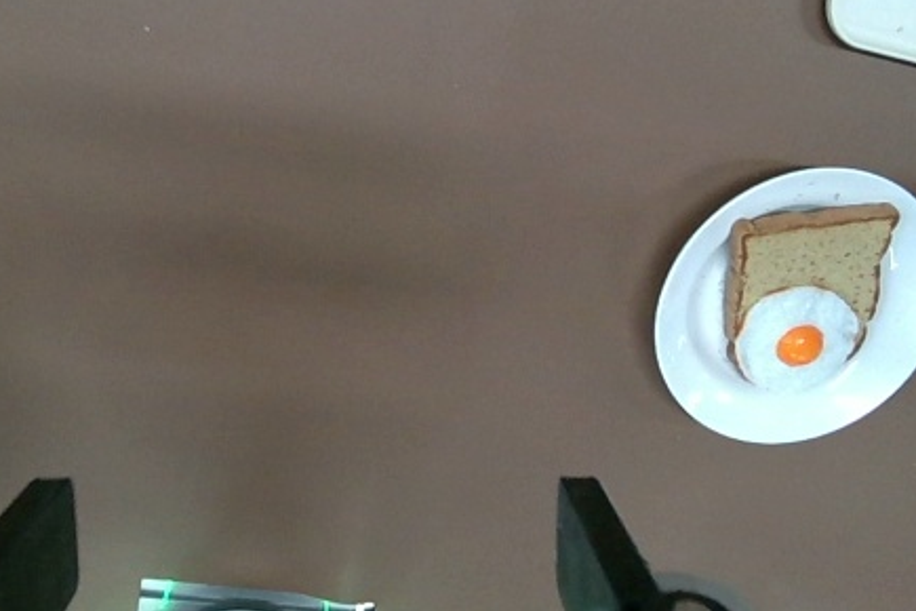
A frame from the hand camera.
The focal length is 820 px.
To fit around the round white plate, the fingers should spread 22.3 cm.
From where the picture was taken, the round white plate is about 62.9 cm away.
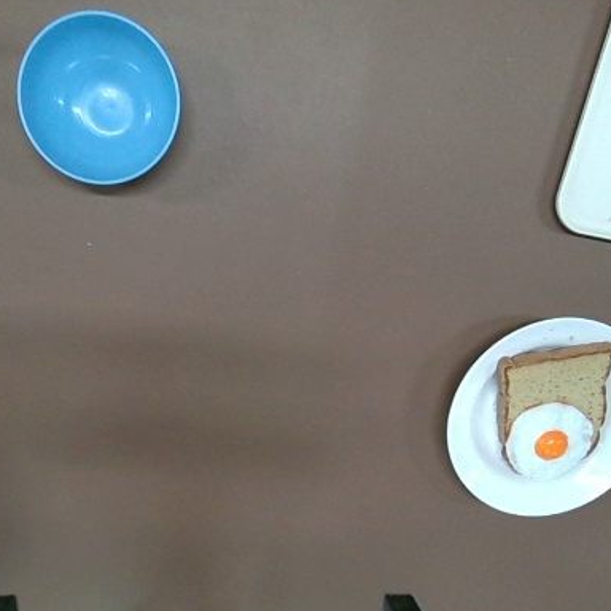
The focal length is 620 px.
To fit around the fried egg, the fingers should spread 9.5 cm.
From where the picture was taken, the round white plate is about 67.7 cm away.
